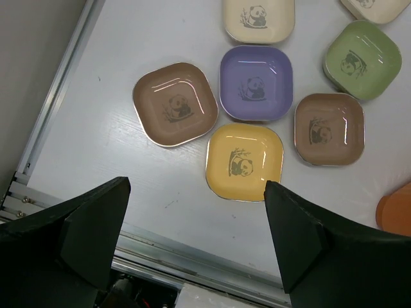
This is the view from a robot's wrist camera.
If I'm looking through this camera, how far away is the yellow plate at pixel [245, 162]?
A: 11 inches
B: 20 inches
B

Looking at the gripper, is the yellow plate at pixel [245, 162] off to its left or its right?
A: right
B: left
A

